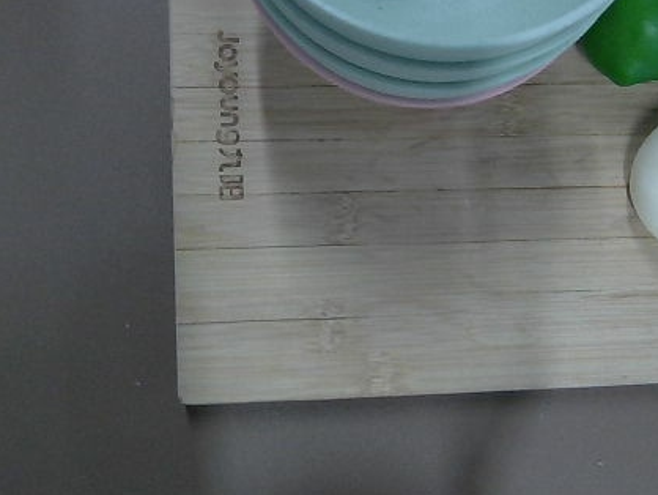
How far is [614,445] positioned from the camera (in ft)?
1.054

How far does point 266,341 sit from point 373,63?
0.136 m

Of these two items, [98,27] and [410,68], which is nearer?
[410,68]

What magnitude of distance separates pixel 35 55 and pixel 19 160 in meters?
0.045

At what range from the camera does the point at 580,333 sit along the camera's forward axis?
1.006 feet

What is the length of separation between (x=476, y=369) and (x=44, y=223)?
194 millimetres

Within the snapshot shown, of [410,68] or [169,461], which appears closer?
[410,68]

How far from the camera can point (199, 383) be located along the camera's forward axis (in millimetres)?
305

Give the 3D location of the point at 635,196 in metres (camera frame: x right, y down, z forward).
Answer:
(0.128, -0.021, 0.297)

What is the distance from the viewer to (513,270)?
0.306m

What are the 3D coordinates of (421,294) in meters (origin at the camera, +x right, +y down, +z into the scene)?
(0.039, 0.020, 0.306)

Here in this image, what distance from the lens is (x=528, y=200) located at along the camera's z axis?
0.306 meters

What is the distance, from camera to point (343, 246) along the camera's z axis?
0.305 metres

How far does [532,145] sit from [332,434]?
0.499 ft

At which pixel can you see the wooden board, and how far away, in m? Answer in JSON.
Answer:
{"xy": [499, 286], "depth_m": 0.306}

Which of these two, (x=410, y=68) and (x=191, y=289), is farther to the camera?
(x=191, y=289)

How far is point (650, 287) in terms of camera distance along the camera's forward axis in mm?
307

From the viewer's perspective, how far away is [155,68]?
32.1 centimetres
